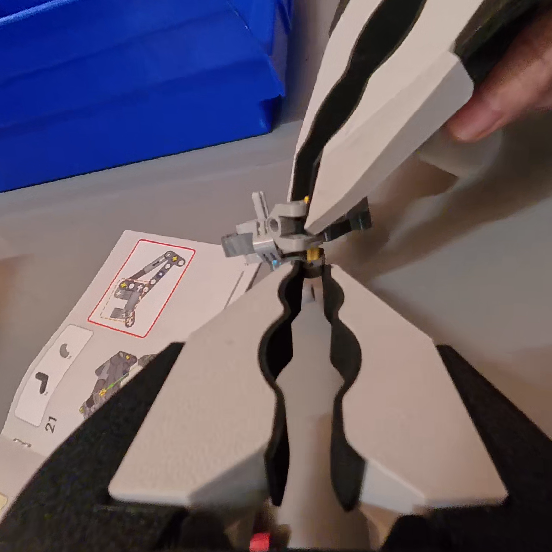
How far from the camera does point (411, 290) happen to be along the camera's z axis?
0.18 metres

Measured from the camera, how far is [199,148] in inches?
11.43

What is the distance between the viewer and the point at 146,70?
236 mm

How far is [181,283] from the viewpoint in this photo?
0.23 meters

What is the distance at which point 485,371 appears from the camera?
154 mm

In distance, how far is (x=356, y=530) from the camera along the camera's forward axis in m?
0.14

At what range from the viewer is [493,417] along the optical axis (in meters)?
0.07

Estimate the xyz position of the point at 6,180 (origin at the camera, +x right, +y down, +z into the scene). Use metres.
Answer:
(-0.200, -0.067, 0.329)

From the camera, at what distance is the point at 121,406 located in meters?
0.08

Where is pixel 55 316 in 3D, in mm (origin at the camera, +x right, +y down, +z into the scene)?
(-131, 28, 253)

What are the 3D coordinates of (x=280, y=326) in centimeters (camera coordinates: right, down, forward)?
(0.2, 1.4, 10.2)

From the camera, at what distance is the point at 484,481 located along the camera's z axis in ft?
0.20

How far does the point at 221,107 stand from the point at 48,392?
189mm
